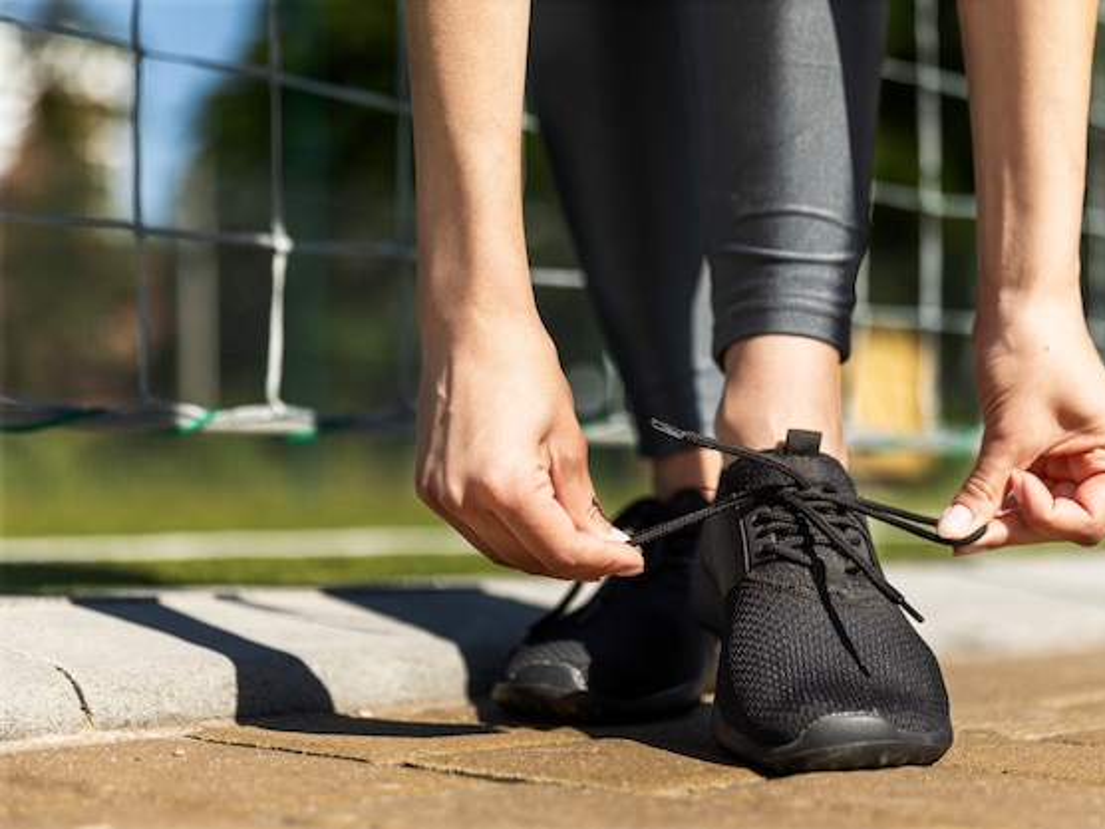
How wide must the gripper open to fit around the black sneaker seen at 809,619 in cm?
10.7
Any idea how far the rubber outsole seen at 839,746 is from the second black shoe seen at 621,639 in cm?
21.2
